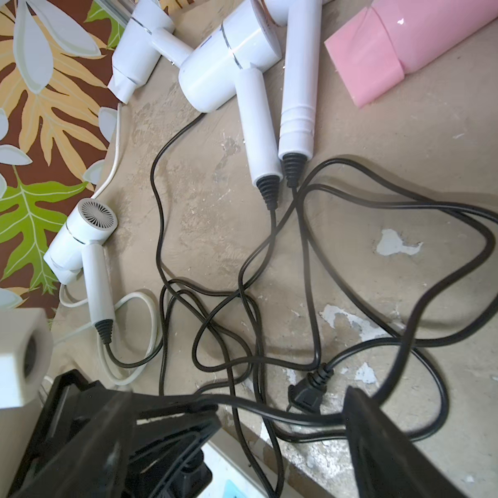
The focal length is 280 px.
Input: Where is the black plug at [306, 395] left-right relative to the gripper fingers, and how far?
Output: Maybe 5.6 centimeters right.
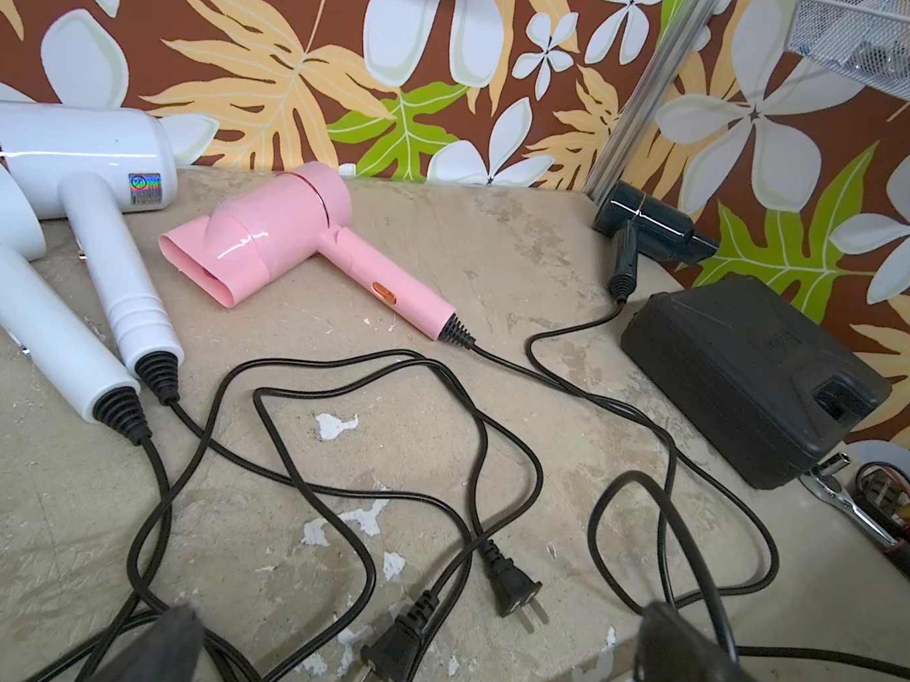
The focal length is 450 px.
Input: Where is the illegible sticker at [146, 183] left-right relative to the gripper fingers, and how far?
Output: Maybe 22.5 centimeters left.
